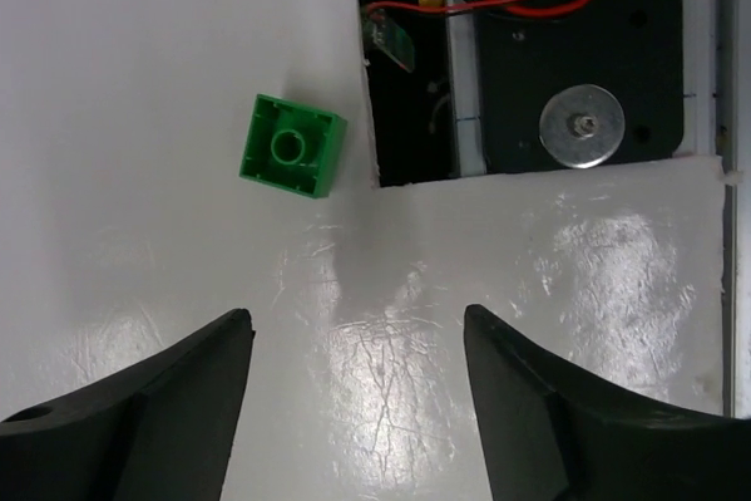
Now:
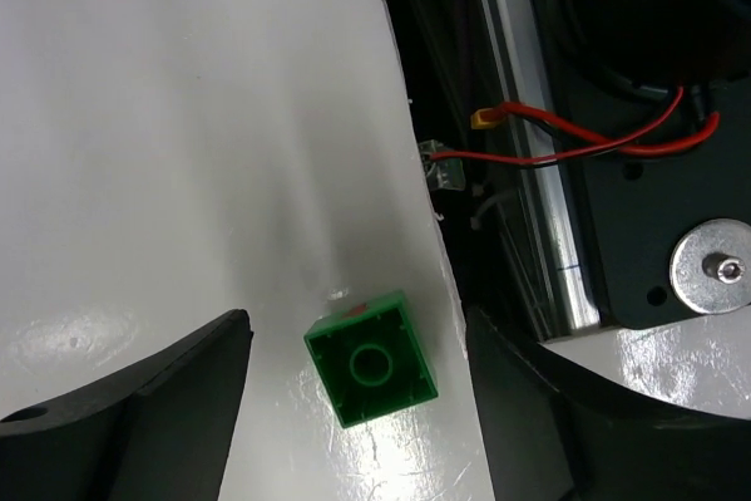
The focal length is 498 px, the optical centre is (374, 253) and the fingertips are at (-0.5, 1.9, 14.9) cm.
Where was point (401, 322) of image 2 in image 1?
[327, 131]
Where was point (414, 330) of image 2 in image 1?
[335, 144]
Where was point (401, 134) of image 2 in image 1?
out of view
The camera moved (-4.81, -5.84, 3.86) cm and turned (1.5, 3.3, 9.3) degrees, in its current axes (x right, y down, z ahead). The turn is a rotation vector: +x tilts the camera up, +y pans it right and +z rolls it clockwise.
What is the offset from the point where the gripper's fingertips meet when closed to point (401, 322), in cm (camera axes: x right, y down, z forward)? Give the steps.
In image 1: (327, 131)
Lens distortion: small
With the camera's turn undone = (327, 131) rotated by (-1.5, -3.3, -9.3) degrees = (280, 155)
Disparity in y = 155 - 322 = -167 px
Pixels from centre = 155 - 253 = -98 px
Depth = (focal length * move down - pixels from centre * move ahead) / disparity = (498 * (-5.84) - (-98) * 3.86) / (-167) = (-2908.32 - (-378.28)) / (-167) = -2530.04 / (-167) = 15.1 cm
Right of the camera = (x - centre x) * depth / focal length = (401 - 374) * 15.1 / 498 = 0.8 cm
Down from the camera = (y - centre y) * depth / focal length = (322 - 253) * 15.1 / 498 = 2.1 cm
From the fingertips = (right, down, depth) - fingertips = (0.8, 2.1, 15.1) - (-0.5, 1.9, 14.9) = (1.3, 0.2, 0.2) cm
Would closing now pinch that exact spot? yes
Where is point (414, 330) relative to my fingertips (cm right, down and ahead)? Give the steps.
In image 1: (335, 144)
Lens distortion: small
With the camera's turn undone = (335, 144) rotated by (-1.5, -3.3, -9.3) degrees = (290, 167)
Disparity in y = 167 - 330 = -163 px
Pixels from centre = 167 - 253 = -86 px
Depth = (focal length * move down - pixels from centre * move ahead) / disparity = (498 * (-5.84) - (-86) * 3.86) / (-163) = (-2908.32 - (-331.96)) / (-163) = -2576.36 / (-163) = 15.8 cm
Right of the camera = (x - centre x) * depth / focal length = (414 - 374) * 15.8 / 498 = 1.3 cm
Down from the camera = (y - centre y) * depth / focal length = (330 - 253) * 15.8 / 498 = 2.4 cm
From the fingertips = (right, down, depth) - fingertips = (1.3, 2.4, 15.8) - (-0.5, 1.9, 14.9) = (1.8, 0.5, 0.9) cm
Would closing now pinch that exact spot? maybe
